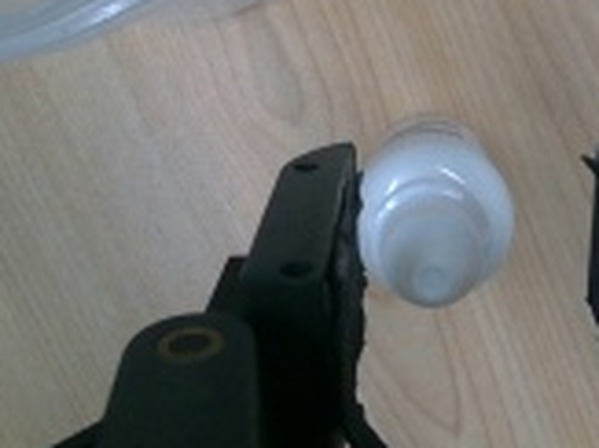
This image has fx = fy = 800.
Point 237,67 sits 8in from the camera.
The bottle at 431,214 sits 4in from the camera.
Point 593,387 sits 8in from the camera.
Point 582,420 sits 8in from the camera.
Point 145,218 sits 8in from the camera.
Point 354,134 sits 8in from the camera.
